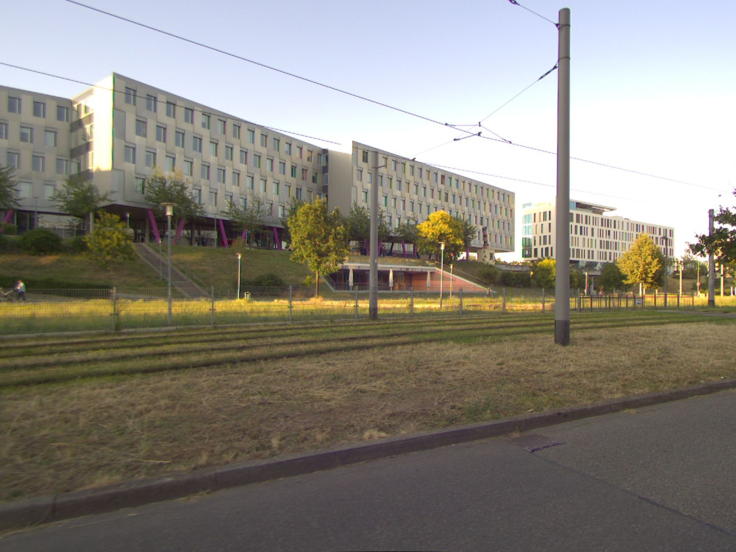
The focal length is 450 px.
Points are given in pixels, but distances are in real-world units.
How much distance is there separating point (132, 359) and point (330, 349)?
3.42 m

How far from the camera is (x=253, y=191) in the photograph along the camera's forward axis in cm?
6827

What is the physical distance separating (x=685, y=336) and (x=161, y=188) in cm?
6109

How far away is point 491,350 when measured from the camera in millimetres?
8673

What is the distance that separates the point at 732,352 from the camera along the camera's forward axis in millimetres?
8462

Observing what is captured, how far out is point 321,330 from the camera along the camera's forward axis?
1213 cm

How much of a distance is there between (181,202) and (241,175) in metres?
17.2

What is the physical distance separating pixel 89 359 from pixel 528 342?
28.1 ft

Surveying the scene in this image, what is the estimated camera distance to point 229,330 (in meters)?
12.3

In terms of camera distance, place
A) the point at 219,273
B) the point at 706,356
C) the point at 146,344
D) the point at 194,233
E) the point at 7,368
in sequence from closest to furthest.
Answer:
the point at 7,368, the point at 706,356, the point at 146,344, the point at 219,273, the point at 194,233

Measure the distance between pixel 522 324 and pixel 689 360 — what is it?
18.1ft

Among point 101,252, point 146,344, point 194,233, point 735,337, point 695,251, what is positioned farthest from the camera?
point 194,233

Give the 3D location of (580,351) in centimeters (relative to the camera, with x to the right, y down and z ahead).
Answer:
(423, 145, 877)

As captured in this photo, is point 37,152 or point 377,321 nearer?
point 377,321

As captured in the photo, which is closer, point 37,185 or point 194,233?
point 37,185

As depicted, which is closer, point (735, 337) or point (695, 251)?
point (735, 337)

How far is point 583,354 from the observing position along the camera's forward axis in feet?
27.8

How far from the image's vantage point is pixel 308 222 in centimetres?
3959

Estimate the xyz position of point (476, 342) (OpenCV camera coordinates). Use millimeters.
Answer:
(2425, 1411, 9954)

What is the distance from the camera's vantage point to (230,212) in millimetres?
64720

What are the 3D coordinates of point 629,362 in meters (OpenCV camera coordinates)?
(4.66, 1.48, 7.78)

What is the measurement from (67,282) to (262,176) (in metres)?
42.0

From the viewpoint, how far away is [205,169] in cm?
7093
